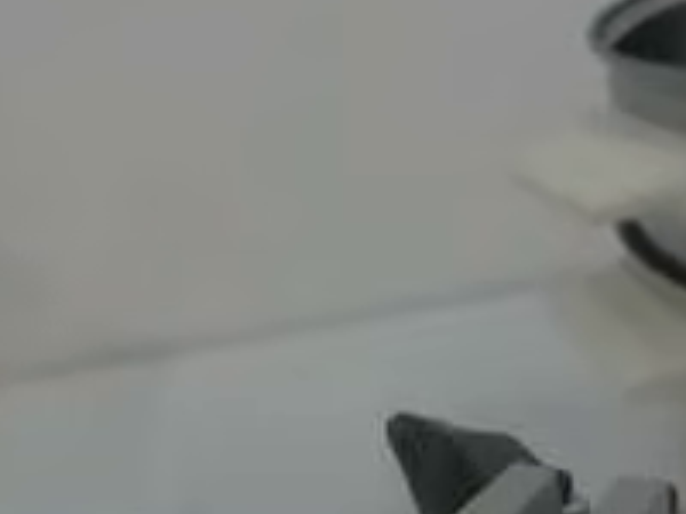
**Question:** What's the camera's distance to the spot at pixel (x=389, y=306)? Round it.
**Answer:** Maybe 78 cm.

**Question:** How far back from the lens is the spot at pixel (x=505, y=327)? Round it.
**Answer:** 71 cm from the camera.

**Question:** Tell me how far into the scene the spot at pixel (x=372, y=56) sits, measured from the camera. Round it.
**Answer:** Close to 73 cm.

**Question:** How far is the spot at pixel (x=118, y=83) from me, looking through this camera? Round it.
**Answer:** I'd estimate 74 cm.

**Question:** Which of the two, the spot at pixel (x=372, y=450) or the spot at pixel (x=601, y=159), is further from the camera?
**Answer:** That's the spot at pixel (x=372, y=450).

